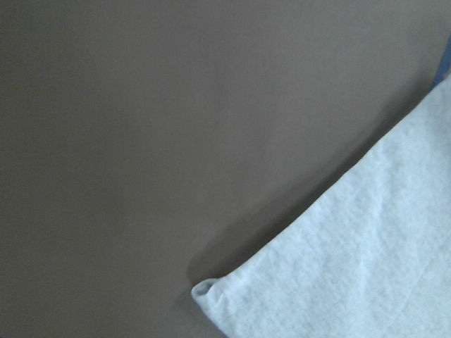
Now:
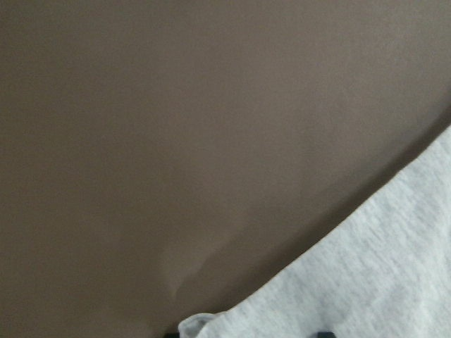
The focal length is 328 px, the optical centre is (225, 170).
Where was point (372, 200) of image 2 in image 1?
[325, 195]
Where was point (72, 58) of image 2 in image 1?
[102, 100]
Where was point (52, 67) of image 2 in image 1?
[87, 107]
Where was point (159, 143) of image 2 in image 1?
[171, 160]
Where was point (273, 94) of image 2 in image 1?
[253, 119]
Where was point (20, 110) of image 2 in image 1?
[66, 141]
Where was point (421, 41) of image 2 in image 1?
[362, 72]
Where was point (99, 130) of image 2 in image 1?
[126, 153]
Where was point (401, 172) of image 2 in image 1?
[345, 174]
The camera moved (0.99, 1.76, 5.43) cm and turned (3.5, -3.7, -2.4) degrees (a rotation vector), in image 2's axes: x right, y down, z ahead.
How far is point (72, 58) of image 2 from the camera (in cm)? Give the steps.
In image 1: (102, 100)
Lens distortion: small
Corrected for the turn = (102, 100) rotated by (-3.5, 3.7, 2.4) degrees = (129, 117)
Parallax in y = 117 - 58 = 59 px
Pixels from centre = 117 - 170 = -53 px
Depth = (focal length · move down - pixels from centre · move ahead) / parallax = (328 · 1.76 - (-53) · 5.43) / 59 = (577.28 - (-287.79)) / 59 = 865.07 / 59 = 14.7 cm
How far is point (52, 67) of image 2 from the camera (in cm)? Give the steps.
In image 1: (87, 107)
Lens distortion: small
Corrected for the turn = (87, 107) rotated by (-3.5, 3.7, 2.4) degrees = (115, 124)
Parallax in x = 115 - 52 = 63 px
Pixels from centre = 115 - 225 = -110 px
Depth = (focal length · move right - pixels from centre · move ahead) / parallax = (328 · 0.99 - (-110) · 5.43) / 63 = (324.72 - (-597.3)) / 63 = 922.02 / 63 = 14.6 cm
